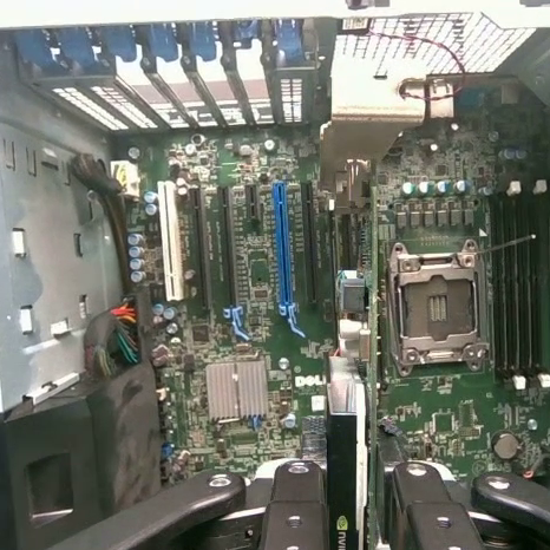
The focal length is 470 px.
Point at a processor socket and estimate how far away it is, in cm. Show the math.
Location: (434, 307)
Edges: (434, 254), (441, 362)
Apparent span = sqrt((441 - 434)^2 + (362 - 254)^2) = 108 px
True span: about 8.4 cm
Depth = focal length * true span / apparent span = 470 * 8.4 / 108 = 36.6 cm
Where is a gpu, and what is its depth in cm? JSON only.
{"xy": [348, 453], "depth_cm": 12.6}
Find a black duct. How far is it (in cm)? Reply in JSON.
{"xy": [58, 473], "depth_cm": 22.5}
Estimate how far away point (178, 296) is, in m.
0.34
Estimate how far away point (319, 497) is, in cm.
9.3
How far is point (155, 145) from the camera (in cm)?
34.2
